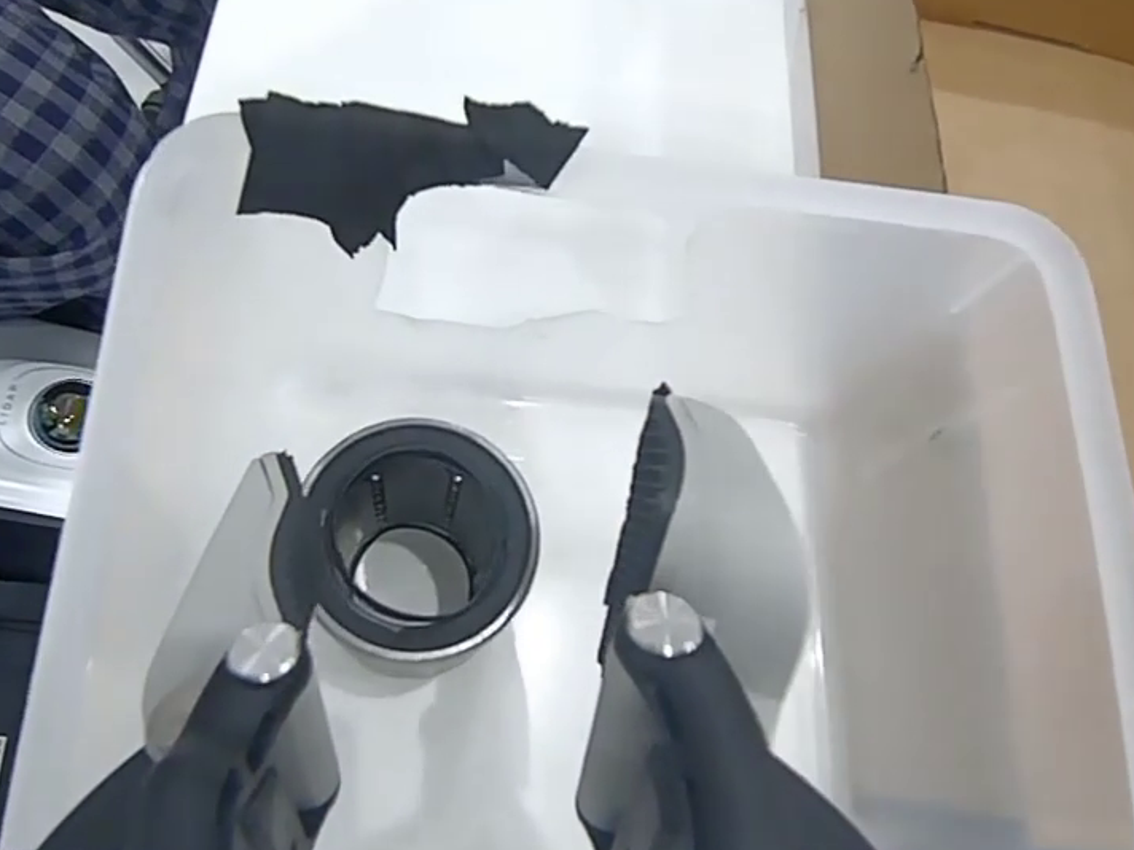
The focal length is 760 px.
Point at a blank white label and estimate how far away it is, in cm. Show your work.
Location: (521, 269)
Edge pixels: (397, 250), (675, 270)
Span in pixels = √((675 − 397)² + (270 − 250)²) = 279 px
True span ≈ 6.7 cm
Depth = focal length × true span / span in pixels = 760 × 6.7 / 279 = 18.3 cm
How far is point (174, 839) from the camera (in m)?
0.07
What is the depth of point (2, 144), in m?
0.37
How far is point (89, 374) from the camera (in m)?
0.47
